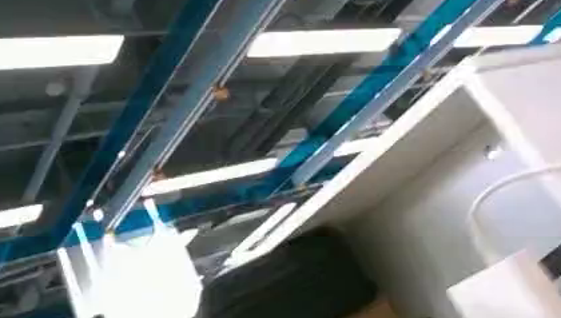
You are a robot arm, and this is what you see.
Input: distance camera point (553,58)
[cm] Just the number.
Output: 61.3
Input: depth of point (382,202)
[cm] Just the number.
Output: 78.4
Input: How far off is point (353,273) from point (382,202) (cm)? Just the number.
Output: 9.8
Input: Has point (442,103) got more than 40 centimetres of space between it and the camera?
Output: Yes.
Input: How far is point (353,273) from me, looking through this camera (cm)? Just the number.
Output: 77.8
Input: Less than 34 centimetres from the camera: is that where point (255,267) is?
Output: No.
